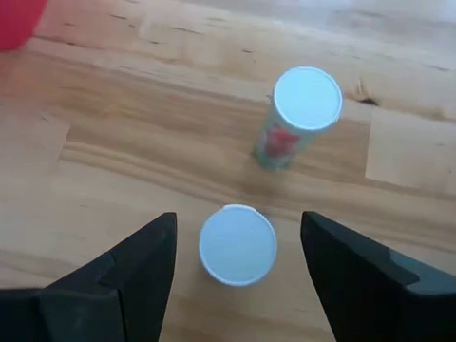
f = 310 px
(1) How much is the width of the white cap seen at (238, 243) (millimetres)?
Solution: 25 mm wide.
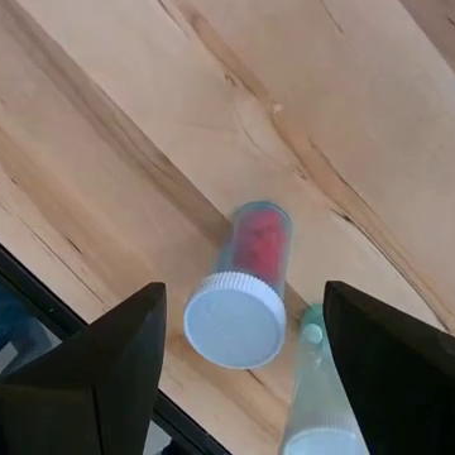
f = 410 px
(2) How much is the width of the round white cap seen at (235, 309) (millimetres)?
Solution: 29 mm wide.
